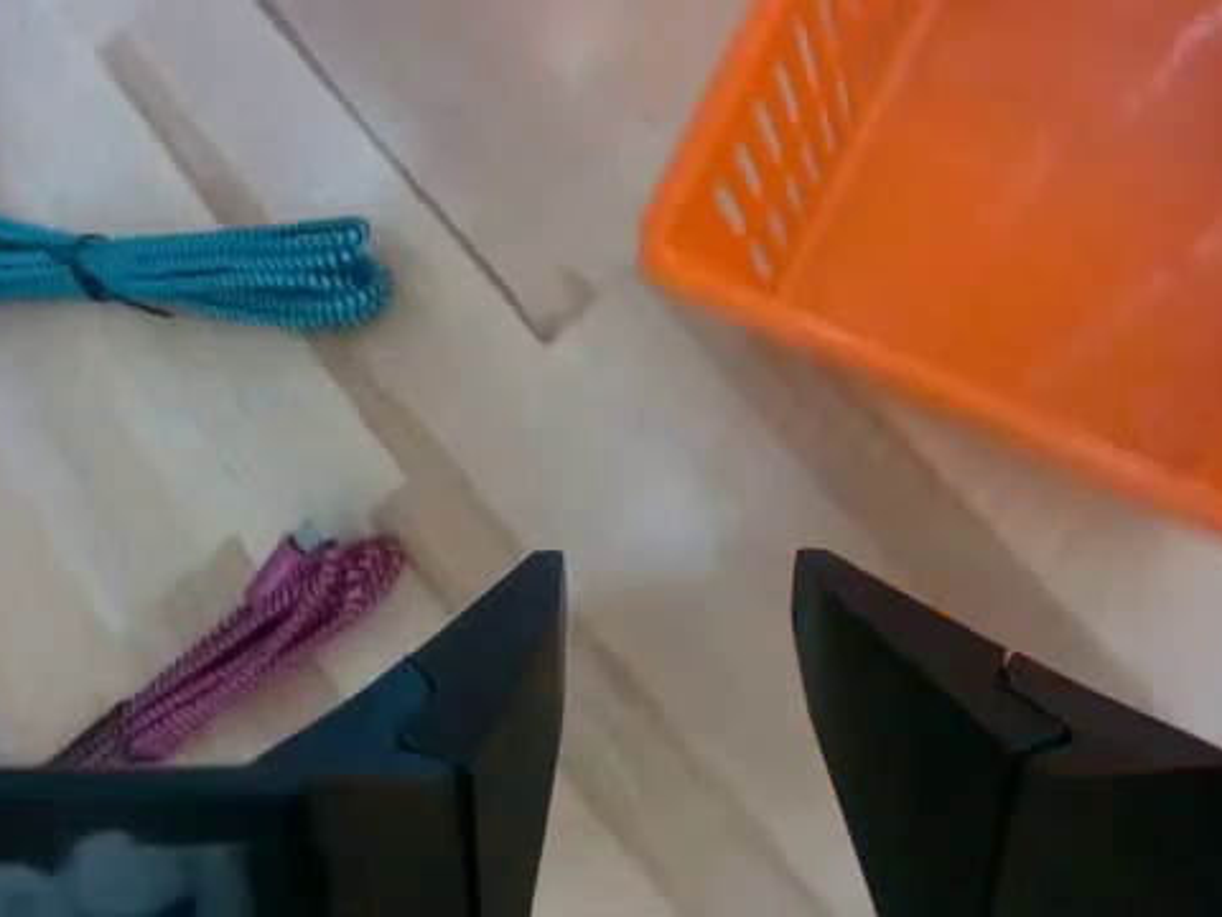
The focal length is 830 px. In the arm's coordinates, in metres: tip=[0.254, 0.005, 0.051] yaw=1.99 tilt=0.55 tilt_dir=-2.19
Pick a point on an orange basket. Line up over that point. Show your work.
Orange basket: pixel (1067, 205)
Going straight down, the gripper lands at: (761, 578)
Error right in the picture ~ 0.059 m
Error up in the picture ~ 0.072 m
Picture right, in the arm's axes = (cos(yaw), sin(yaw)) = (cos(1.99), sin(1.99)) = (-0.407, 0.913)
Picture up, in the arm's axes = (-sin(yaw), cos(yaw)) = (-0.913, -0.407)
Move = error right * picture right + error up * picture up = 0.059 * (-0.407, 0.913) + 0.072 * (-0.913, -0.407) = (-0.090, 0.025) m
Goal = tip + move = (0.254, 0.005) + (-0.090, 0.025) = (0.164, 0.030) m
Length of the move = sqrt((-0.090)**2 + 0.025**2) = 0.093 m
Already lined up (within 0.02 m)? 0.093 >= 0.02, so no
